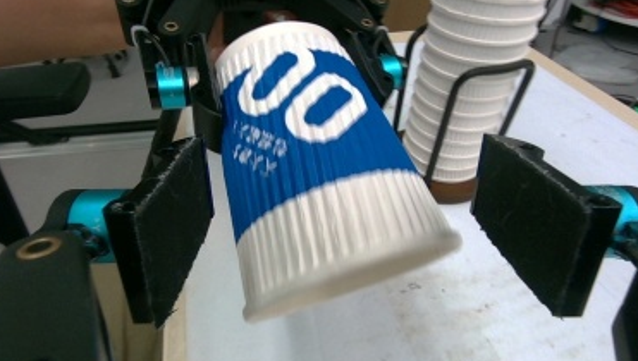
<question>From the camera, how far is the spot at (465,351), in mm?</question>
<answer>The spot at (465,351) is at a depth of 242 millimetres.</answer>
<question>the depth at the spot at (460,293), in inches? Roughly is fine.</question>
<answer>The spot at (460,293) is at a depth of 11 inches.</answer>
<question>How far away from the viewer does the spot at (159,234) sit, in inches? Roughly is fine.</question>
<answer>The distance from the camera to the spot at (159,234) is 3 inches.</answer>
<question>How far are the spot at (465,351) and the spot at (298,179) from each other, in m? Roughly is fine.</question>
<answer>The distance of the spot at (465,351) from the spot at (298,179) is about 0.20 metres.</answer>
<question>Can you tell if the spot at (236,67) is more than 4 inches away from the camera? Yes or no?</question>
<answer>yes</answer>
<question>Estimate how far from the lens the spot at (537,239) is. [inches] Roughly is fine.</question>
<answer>The z-distance from the camera to the spot at (537,239) is 3 inches.</answer>
